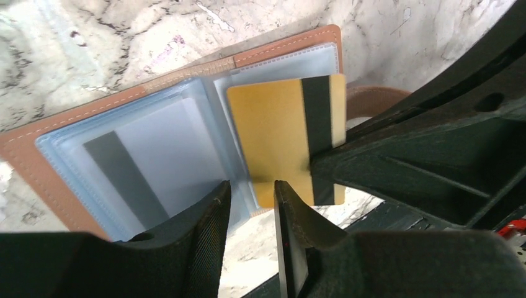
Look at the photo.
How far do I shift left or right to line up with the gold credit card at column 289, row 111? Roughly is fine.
2 centimeters right
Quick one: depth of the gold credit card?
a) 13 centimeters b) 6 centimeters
a)
